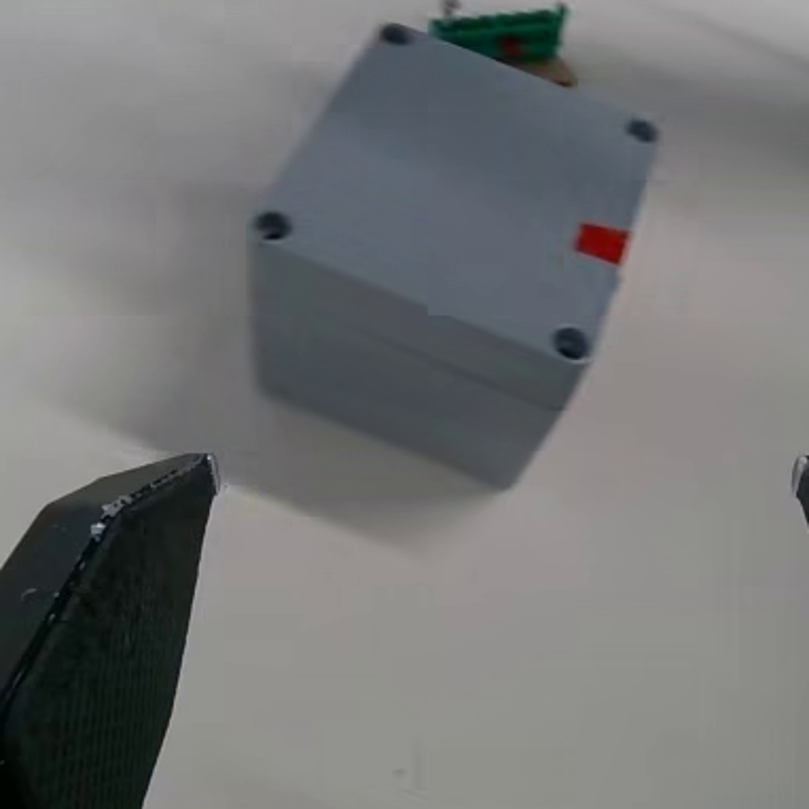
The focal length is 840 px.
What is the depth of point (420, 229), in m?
0.17
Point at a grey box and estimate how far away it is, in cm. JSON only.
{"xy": [430, 299], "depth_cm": 16.0}
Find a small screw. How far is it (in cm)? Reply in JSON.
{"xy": [274, 227], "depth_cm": 16.5}
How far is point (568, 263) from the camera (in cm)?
17.1
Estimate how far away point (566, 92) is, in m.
0.20
